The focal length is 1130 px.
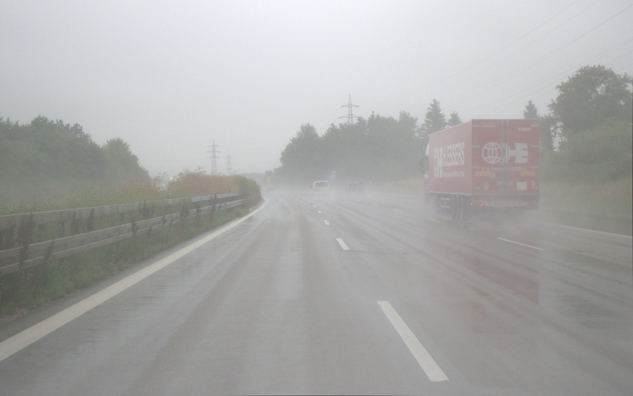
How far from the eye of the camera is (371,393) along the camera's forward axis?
8.44 meters

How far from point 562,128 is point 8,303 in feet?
104

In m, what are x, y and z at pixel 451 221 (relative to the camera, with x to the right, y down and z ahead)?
(5.17, 1.02, 42.74)

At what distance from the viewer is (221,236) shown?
33.5 metres

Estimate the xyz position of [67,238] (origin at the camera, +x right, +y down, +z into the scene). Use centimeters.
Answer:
(-401, 71, 1832)

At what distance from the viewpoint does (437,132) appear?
4269 cm

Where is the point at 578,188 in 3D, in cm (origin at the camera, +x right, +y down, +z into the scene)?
(981, -19, 4201)

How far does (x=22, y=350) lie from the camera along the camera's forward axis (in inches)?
417

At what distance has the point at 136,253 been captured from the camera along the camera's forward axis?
23.3m

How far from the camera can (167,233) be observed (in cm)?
2730

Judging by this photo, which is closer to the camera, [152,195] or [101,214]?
[101,214]

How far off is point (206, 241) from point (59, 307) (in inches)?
652

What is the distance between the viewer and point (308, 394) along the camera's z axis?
8.31m

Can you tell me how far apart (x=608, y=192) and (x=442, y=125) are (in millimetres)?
6627

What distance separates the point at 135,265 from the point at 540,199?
967 inches

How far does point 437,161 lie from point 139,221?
19.6 metres

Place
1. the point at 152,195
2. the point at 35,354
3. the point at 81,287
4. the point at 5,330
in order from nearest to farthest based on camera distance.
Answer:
the point at 35,354, the point at 5,330, the point at 81,287, the point at 152,195

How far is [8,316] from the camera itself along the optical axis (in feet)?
43.4

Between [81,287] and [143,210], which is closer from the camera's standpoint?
[81,287]

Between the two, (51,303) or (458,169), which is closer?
(51,303)

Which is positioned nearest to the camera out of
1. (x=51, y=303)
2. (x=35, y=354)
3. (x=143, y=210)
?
(x=35, y=354)

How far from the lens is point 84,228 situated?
18599 mm

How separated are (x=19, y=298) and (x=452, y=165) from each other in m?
29.9
